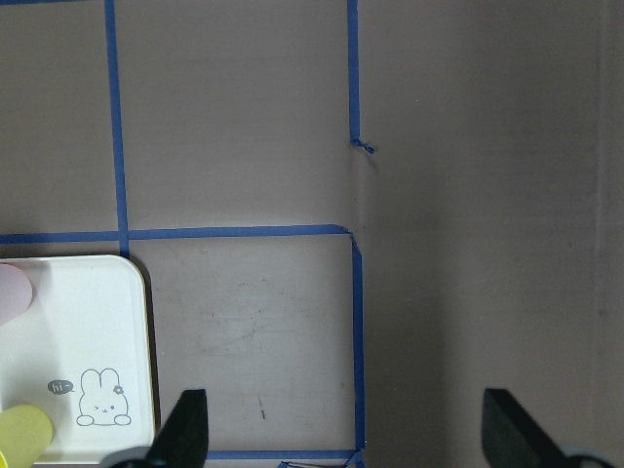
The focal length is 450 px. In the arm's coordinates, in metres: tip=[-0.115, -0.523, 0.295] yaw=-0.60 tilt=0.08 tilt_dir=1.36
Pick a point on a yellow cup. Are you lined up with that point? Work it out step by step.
Yellow cup: pixel (24, 424)
Where the gripper would land: (338, 280)
Error right in the image ≈ -0.314 m
Error up in the image ≈ -0.135 m
Image right, in the arm's axes = (cos(yaw), sin(yaw)) = (cos(-0.60), sin(-0.60)) = (0.825, -0.565)
Image up, in the arm's axes = (-sin(yaw), cos(yaw)) = (0.565, 0.825)
Move = error right × image right + error up × image up = -0.314 × (0.825, -0.565) + (-0.135) × (0.565, 0.825) = (-0.335, 0.066) m
New position = tip + move = (-0.115, -0.523) + (-0.335, 0.066) = (-0.450, -0.457) m
Length of the move = √((-0.335)² + 0.066²) = 0.341 m
Lined up (within 0.02 m)? 0.341 ≥ 0.02, so no
